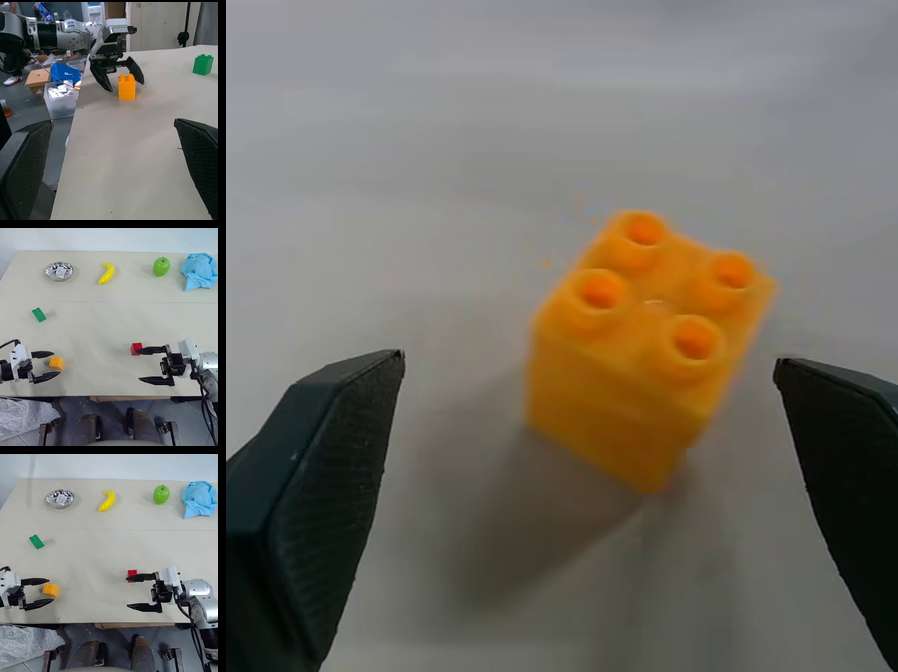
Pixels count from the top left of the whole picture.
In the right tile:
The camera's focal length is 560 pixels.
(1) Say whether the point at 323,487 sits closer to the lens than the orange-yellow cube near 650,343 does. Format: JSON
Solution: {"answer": true}
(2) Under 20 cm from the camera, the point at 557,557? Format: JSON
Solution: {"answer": true}
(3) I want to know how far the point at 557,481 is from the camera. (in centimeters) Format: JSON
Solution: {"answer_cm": 11.0}
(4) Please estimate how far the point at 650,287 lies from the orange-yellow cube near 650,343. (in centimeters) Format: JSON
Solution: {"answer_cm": 1.4}
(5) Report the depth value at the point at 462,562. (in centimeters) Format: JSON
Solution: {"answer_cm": 9.8}
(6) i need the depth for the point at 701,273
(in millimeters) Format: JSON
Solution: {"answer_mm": 99}
